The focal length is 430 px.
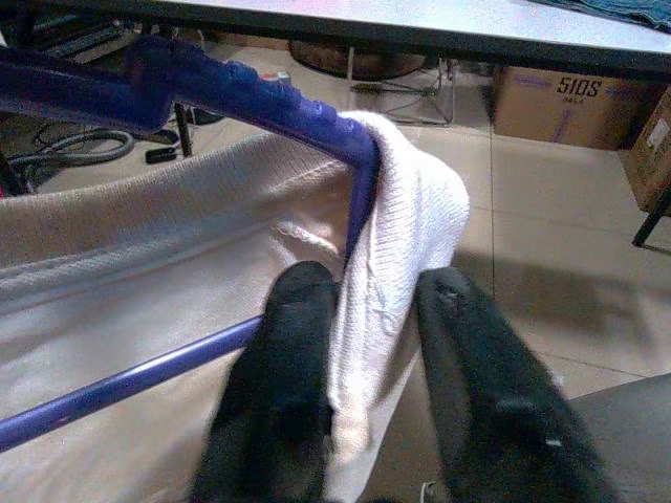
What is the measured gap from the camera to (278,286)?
78 mm

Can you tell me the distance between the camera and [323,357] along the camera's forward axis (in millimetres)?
76

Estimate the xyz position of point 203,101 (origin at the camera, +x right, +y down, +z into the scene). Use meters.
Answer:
(-0.024, -0.027, 0.078)

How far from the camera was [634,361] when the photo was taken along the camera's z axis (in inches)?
36.63

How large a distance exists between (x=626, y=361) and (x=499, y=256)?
13.93 inches

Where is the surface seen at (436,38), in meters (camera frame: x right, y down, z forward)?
(0.108, -0.232, 0.465)

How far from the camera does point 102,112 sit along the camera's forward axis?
0.251ft

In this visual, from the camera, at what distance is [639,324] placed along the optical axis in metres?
0.955

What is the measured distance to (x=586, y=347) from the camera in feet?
3.066

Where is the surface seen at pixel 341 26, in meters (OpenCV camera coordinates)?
(0.004, -0.231, 0.439)

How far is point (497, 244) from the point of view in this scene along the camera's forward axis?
97.2 centimetres

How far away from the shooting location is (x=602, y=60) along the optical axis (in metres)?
0.484

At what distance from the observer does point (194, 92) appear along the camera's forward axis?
76mm
